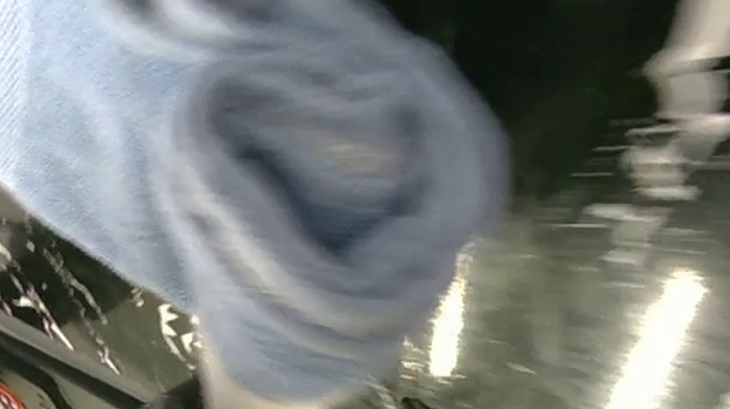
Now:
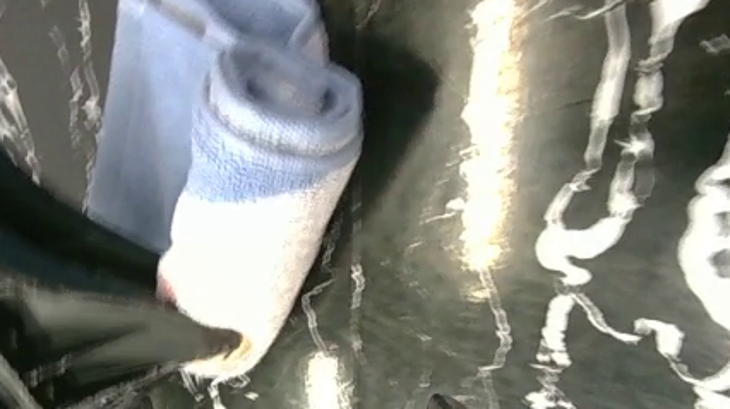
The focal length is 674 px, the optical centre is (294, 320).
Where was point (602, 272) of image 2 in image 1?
out of view
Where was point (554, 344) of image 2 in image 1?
out of view
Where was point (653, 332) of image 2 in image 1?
out of view
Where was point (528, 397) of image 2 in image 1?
out of view
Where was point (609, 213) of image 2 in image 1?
out of view
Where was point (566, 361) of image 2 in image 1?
out of view
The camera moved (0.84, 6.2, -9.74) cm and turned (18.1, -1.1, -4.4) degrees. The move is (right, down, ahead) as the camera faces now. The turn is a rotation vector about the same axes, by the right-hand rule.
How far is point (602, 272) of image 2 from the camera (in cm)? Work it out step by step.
In image 1: out of view, so can't triangulate
Depth by eye ≈ 20.2 cm
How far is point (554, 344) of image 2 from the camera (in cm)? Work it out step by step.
In image 1: out of view, so can't triangulate
Depth by eye ≈ 22.3 cm
